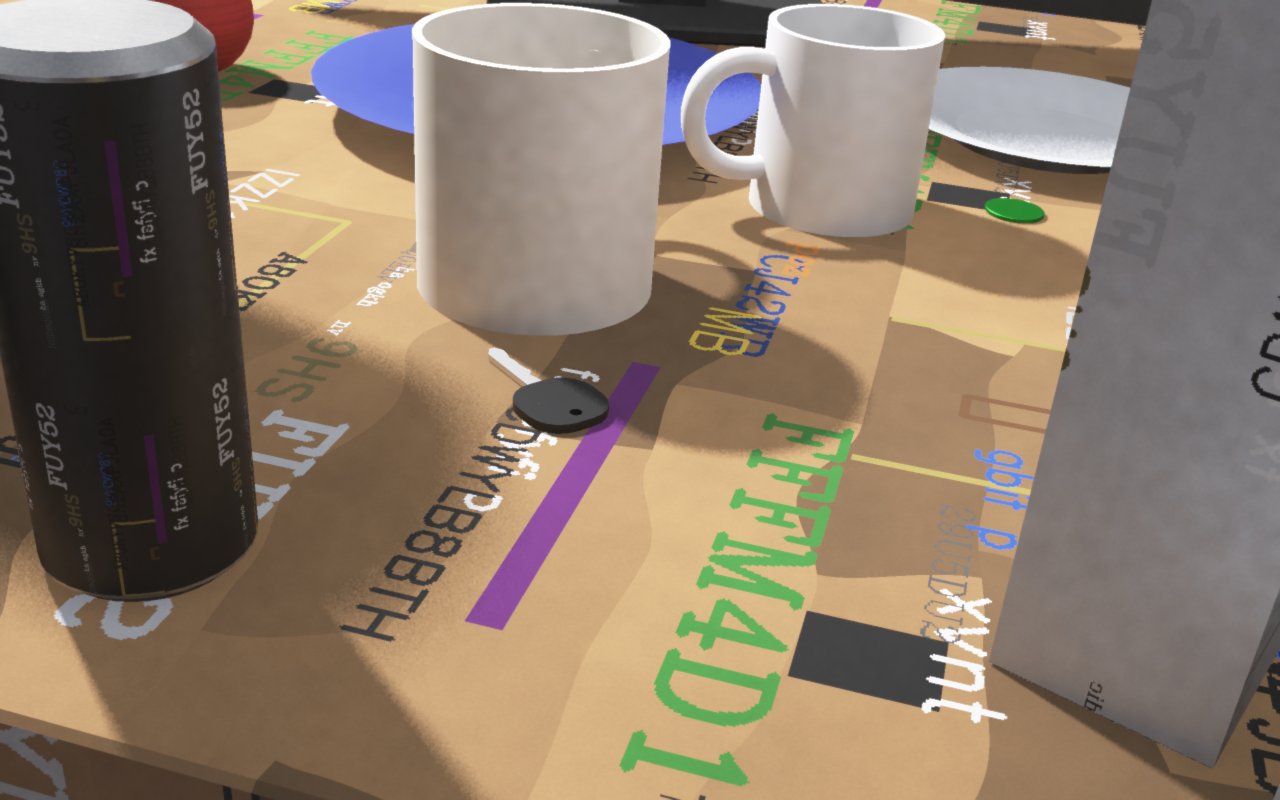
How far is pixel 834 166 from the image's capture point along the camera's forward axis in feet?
1.798

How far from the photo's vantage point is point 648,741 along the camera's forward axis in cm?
29.8

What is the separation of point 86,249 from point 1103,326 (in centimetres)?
21.0

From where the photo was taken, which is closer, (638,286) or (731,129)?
(638,286)

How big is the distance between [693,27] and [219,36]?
0.283 metres

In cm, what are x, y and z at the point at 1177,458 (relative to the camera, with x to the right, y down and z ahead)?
(11.1, 1.2, 28.0)

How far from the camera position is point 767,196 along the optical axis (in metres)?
0.572

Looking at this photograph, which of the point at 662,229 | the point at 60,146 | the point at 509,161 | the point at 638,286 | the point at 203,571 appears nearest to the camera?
the point at 60,146

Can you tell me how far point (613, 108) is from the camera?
1.426 feet

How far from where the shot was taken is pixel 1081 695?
1.034 feet

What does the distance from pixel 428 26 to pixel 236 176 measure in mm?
154

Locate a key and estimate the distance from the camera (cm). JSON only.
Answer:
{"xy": [552, 399], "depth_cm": 42.1}

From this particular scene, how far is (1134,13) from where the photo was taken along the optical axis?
40.07 inches

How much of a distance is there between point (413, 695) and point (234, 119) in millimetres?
415

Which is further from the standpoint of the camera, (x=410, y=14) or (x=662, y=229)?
(x=410, y=14)

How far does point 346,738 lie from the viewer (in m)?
0.293

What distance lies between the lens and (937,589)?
0.354m

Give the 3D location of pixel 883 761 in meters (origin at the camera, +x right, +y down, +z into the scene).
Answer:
(0.054, 0.079, 0.297)

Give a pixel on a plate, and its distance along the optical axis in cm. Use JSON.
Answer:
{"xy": [1031, 117], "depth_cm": 71.5}
